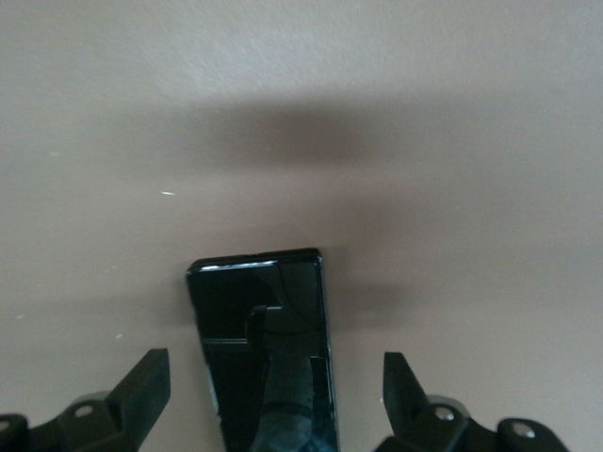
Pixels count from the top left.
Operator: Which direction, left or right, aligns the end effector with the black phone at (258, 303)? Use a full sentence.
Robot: To bring the tool in line with the black phone at (258, 303), nudge it left.
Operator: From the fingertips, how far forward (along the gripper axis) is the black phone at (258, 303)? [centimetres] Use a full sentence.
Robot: Depth-wise, along the approach, the black phone at (258, 303) lies in front of the fingers by 3.3 cm.
